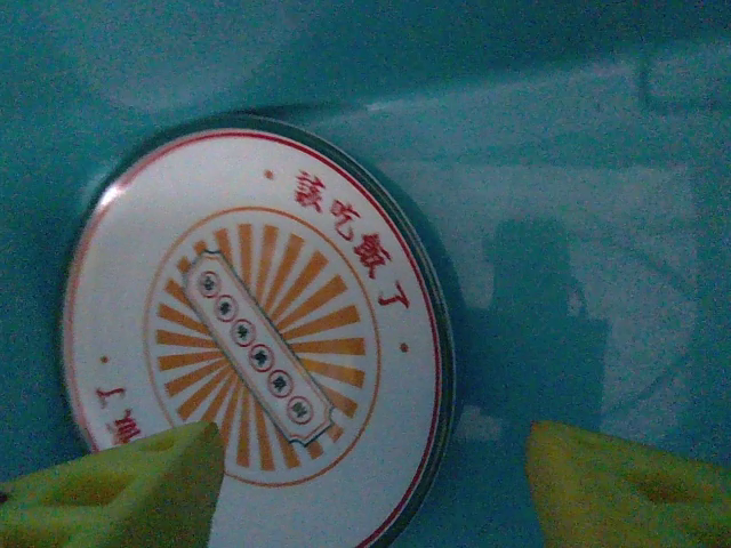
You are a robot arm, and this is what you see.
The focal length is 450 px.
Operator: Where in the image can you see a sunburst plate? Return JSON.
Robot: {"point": [257, 331]}
